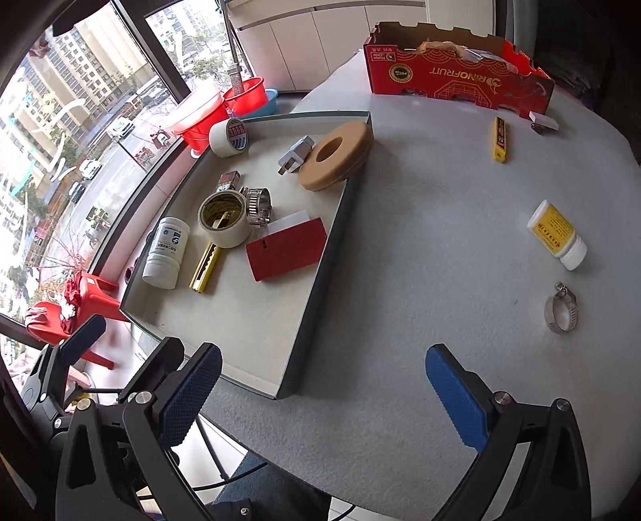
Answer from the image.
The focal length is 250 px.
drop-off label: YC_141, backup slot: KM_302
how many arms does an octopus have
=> eight
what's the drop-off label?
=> YC_141
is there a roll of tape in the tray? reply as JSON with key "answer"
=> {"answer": "yes"}
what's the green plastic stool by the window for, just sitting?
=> The stool by the window is red, not green, and the photo doesn't show what it's used for.
Which is farther from the spot the photo was taken from, point (208, 437) or the yellow cutter seen at (499, 139)?
=> point (208, 437)
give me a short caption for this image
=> Two black gripper jaws over a grey table with a tray of small items by a window.
